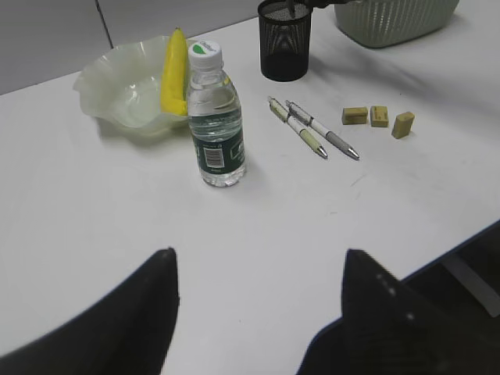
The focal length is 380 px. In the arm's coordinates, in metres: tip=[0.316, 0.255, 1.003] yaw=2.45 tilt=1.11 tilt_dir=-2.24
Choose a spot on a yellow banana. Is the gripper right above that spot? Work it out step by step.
Yellow banana: pixel (173, 101)
Going straight down, the gripper lands: below the image
Offset right in the image ≈ -0.118 m
Offset up in the image ≈ 0.370 m
Image right, in the arm's axes = (cos(yaw), sin(yaw)) = (cos(2.45), sin(2.45)) = (-0.770, 0.638)
Image up, in the arm's axes = (-sin(yaw), cos(yaw)) = (-0.638, -0.770)
Move = offset right × image right + offset up × image up = -0.118 × (-0.770, 0.638) + 0.370 × (-0.638, -0.770) = (-0.145, -0.360) m
New position = tip + move = (0.316, 0.255) + (-0.145, -0.360) = (0.171, -0.105) m
Distance to move = √((-0.145)² + (-0.360)²) = 0.388 m
Lined up (within 0.02 m)? 0.388 ≥ 0.02, so no
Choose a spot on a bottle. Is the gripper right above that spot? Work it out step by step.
Bottle: pixel (214, 107)
Going straight down, the gripper lands: below the image
Offset right in the image ≈ -0.045 m
Offset up in the image ≈ 0.255 m
Image right, in the arm's axes = (cos(yaw), sin(yaw)) = (cos(2.45), sin(2.45)) = (-0.770, 0.638)
Image up, in the arm's axes = (-sin(yaw), cos(yaw)) = (-0.638, -0.770)
Move = offset right × image right + offset up × image up = -0.045 × (-0.770, 0.638) + 0.255 × (-0.638, -0.770) = (-0.128, -0.225) m
New position = tip + move = (0.316, 0.255) + (-0.128, -0.225) = (0.188, 0.030) m
Distance to move = √((-0.128)² + (-0.225)²) = 0.259 m
Lined up (within 0.02 m)? 0.259 ≥ 0.02, so no
